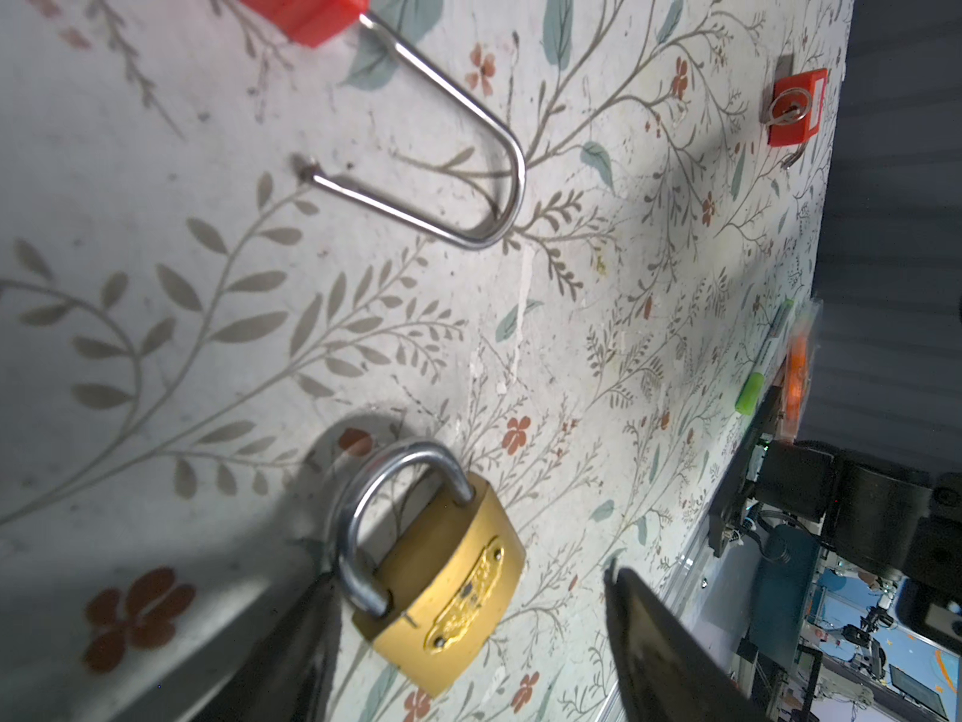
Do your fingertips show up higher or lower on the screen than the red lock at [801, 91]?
The fingertips are lower in the photo.

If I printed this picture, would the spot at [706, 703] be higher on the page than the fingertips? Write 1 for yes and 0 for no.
0.

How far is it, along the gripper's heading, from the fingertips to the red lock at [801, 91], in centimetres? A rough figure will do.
It's 24 centimetres.

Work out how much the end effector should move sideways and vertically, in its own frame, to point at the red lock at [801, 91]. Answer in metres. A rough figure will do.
It's 0.21 metres right and 0.12 metres up.

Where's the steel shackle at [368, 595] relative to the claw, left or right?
Left for the steel shackle at [368, 595].

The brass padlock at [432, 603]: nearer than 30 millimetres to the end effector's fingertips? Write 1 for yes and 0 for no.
1

